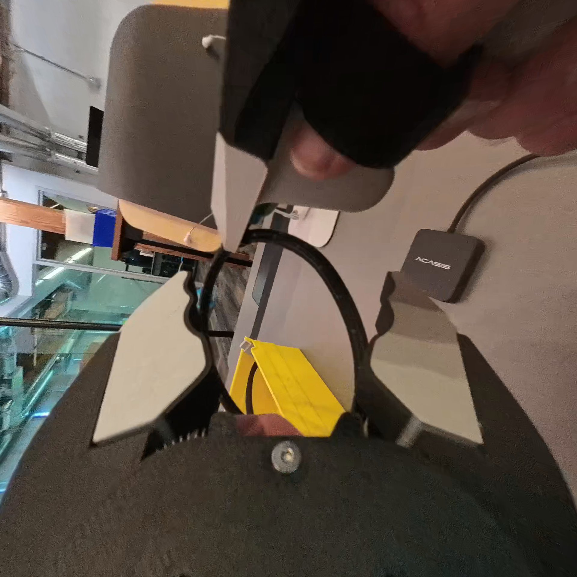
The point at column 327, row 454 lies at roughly 49 mm from the camera.
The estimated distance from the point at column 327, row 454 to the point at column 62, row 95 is 5048 mm.
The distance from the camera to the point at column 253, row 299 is 680 mm.
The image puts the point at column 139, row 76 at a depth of 390 mm.
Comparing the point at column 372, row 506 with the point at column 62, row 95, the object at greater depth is the point at column 62, row 95.
